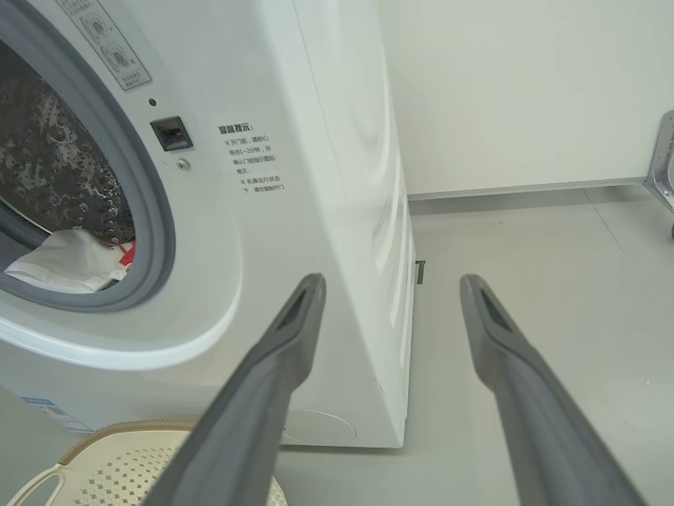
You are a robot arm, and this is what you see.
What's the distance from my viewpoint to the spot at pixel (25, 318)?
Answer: ~45.4 centimeters
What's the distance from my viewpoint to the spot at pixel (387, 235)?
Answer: ~49.5 centimeters
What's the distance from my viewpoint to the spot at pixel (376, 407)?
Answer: ~41.0 centimeters
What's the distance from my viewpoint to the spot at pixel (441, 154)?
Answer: ~86.8 centimeters
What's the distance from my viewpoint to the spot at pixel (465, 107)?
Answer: ~79.4 centimeters
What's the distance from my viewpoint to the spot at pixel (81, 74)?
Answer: ~25.2 centimeters
